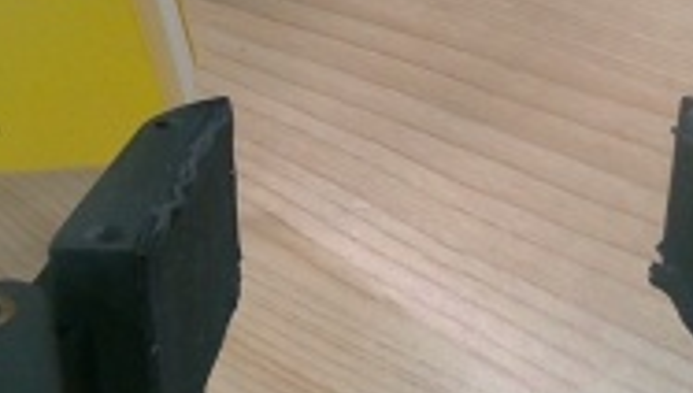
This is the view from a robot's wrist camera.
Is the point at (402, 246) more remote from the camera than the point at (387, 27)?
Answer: No
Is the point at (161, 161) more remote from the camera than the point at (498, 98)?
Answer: No
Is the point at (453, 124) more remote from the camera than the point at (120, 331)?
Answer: Yes
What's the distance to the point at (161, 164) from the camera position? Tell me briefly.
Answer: Roughly 8.5 cm from the viewpoint.
